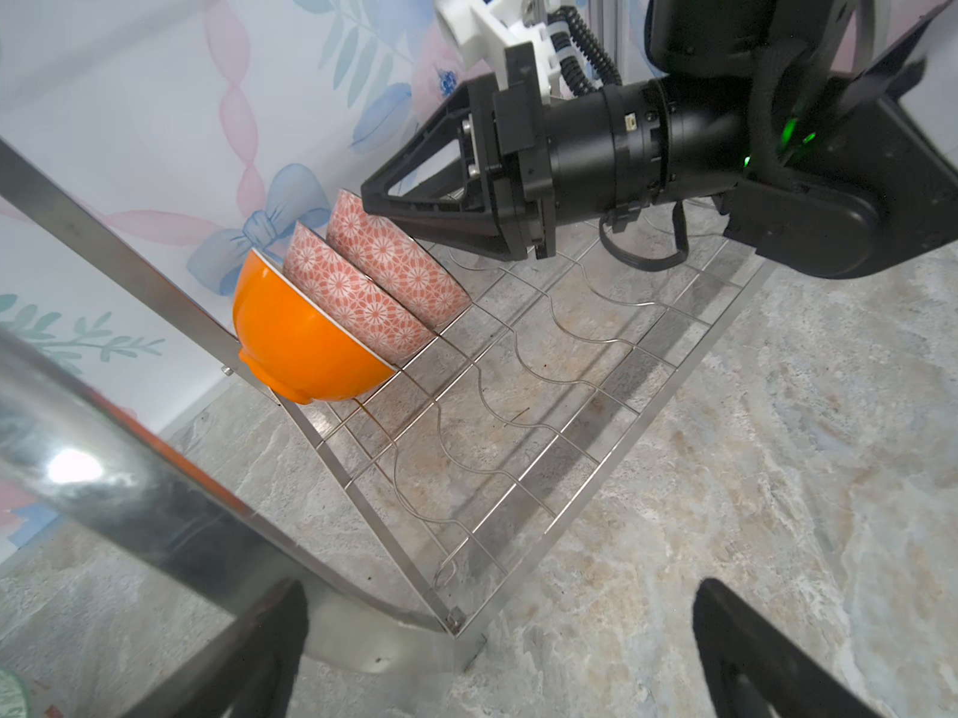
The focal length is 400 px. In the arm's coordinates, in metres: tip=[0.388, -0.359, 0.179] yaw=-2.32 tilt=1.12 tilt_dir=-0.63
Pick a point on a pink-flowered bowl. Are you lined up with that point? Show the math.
Pink-flowered bowl: at (367, 237)
Spot straight below the gripper: (574, 649)
Offset right in the image ≈ -0.092 m
Offset up in the image ≈ 0.196 m
Image right, in the arm's axes = (cos(yaw), sin(yaw)) = (cos(-2.32), sin(-2.32)) = (-0.681, -0.732)
Image up, in the arm's axes = (-sin(yaw), cos(yaw)) = (0.732, -0.681)
Move = offset right * image right + offset up * image up = -0.092 * (-0.681, -0.732) + 0.196 * (0.732, -0.681) = (0.206, -0.066) m
New position = tip + move = (0.388, -0.359) + (0.206, -0.066) = (0.594, -0.425) m
Length of the move = sqrt(0.206^2 + (-0.066)^2) = 0.216 m
Lined up (within 0.02 m)? 0.216 >= 0.02, so no
